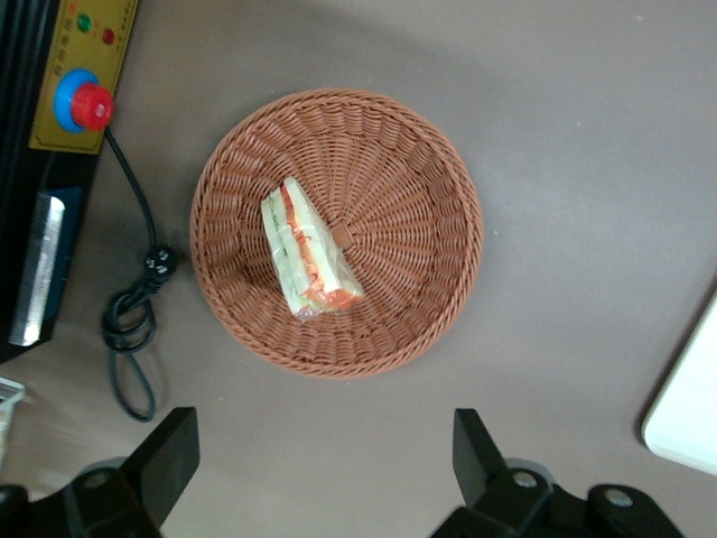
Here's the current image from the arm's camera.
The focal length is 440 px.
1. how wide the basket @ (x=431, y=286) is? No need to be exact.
Around 11 in.
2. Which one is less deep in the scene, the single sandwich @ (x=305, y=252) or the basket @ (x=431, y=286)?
The single sandwich.
